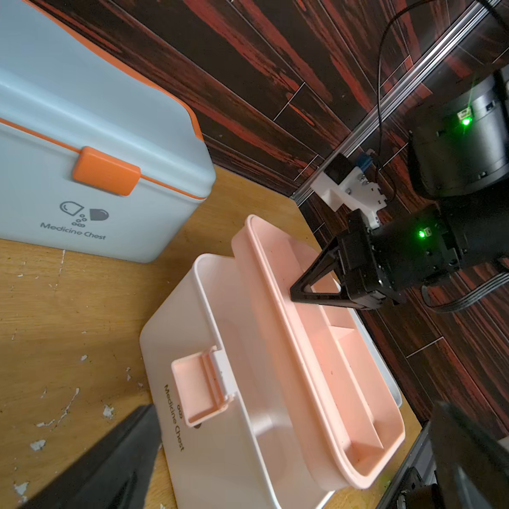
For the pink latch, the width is 4 cm.
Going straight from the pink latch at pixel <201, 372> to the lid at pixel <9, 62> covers 25 cm.
